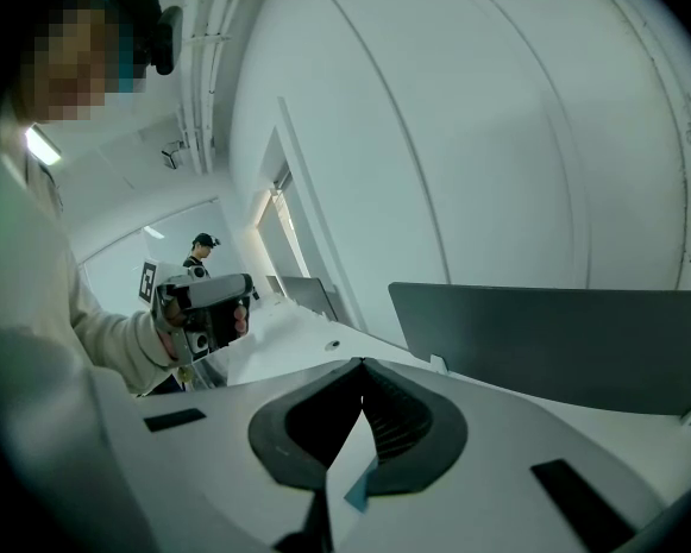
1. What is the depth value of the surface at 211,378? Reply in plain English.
Roughly 0.618 metres.
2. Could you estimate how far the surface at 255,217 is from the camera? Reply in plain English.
About 2.069 metres from the camera.
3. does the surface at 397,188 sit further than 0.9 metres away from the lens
No.
